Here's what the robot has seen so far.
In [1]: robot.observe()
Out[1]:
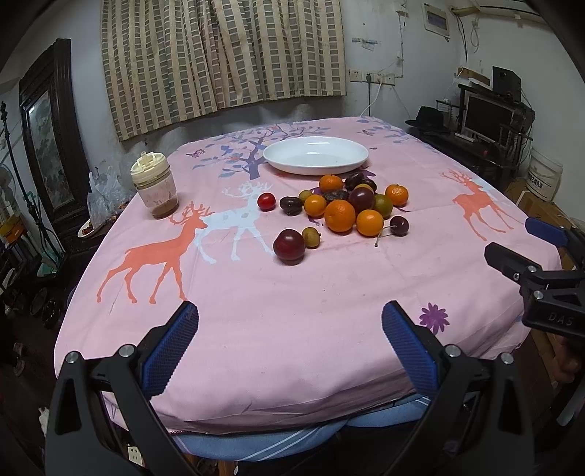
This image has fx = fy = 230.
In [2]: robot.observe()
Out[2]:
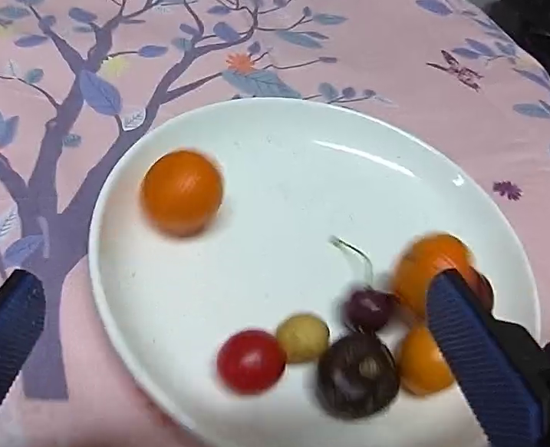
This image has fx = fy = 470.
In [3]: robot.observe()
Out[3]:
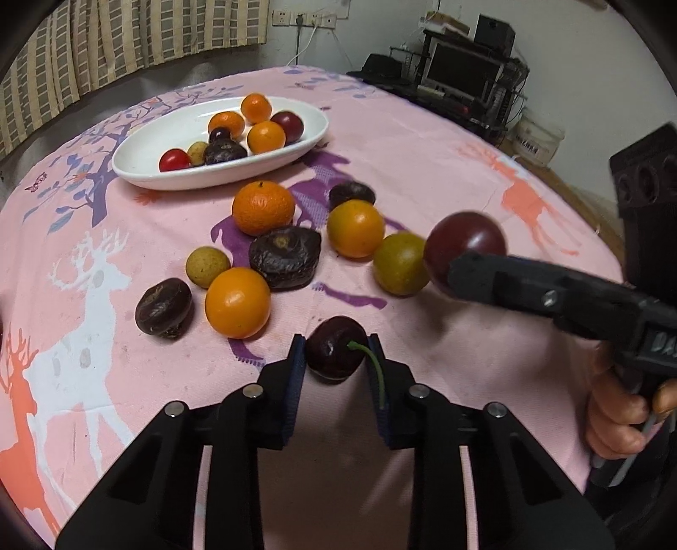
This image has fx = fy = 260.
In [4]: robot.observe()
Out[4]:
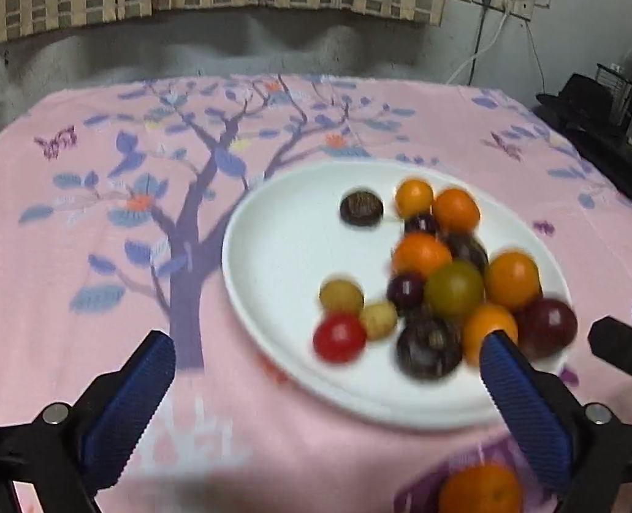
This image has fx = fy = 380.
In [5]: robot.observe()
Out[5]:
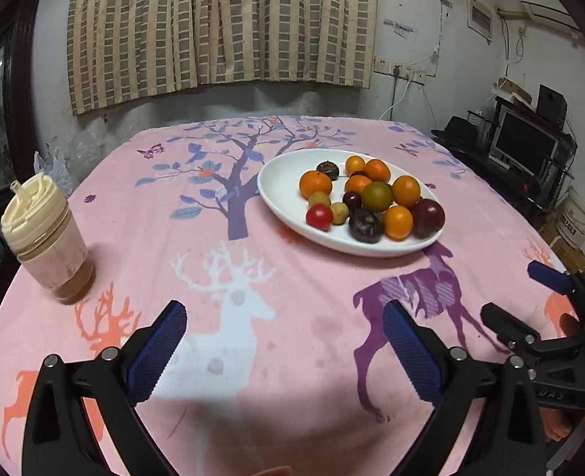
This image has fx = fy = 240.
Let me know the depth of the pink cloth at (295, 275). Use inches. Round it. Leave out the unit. 9
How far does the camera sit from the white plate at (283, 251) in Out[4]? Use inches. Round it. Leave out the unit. 11
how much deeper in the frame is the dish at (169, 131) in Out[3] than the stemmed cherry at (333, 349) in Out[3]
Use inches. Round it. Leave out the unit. 6
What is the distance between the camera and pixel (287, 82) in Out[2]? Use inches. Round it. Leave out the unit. 16
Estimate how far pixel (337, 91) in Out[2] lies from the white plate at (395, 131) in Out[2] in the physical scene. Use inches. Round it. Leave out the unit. 4
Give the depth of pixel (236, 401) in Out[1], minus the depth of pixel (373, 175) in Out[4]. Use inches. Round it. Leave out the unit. -7
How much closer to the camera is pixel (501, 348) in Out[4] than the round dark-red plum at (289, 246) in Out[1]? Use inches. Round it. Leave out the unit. 7
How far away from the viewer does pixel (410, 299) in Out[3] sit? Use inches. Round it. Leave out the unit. 6
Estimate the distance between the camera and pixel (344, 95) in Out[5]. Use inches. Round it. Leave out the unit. 41
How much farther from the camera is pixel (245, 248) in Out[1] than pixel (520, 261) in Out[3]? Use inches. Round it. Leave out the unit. 9
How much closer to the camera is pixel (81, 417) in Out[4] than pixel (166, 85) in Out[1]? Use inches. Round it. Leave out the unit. 35
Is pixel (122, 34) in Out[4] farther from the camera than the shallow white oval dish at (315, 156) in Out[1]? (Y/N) Y
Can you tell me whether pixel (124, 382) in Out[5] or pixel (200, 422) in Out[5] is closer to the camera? pixel (124, 382) in Out[5]
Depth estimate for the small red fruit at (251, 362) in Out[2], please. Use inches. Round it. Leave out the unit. 8
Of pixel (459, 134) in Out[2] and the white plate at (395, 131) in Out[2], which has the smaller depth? white plate at (395, 131) in Out[2]
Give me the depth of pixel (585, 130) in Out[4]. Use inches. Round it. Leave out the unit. 37
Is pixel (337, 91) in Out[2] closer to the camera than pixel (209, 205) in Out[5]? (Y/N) N
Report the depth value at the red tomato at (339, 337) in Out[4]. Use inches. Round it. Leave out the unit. 8
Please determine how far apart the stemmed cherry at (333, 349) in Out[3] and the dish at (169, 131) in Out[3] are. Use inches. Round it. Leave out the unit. 14
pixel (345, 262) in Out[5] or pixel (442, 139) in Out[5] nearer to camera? pixel (345, 262) in Out[5]
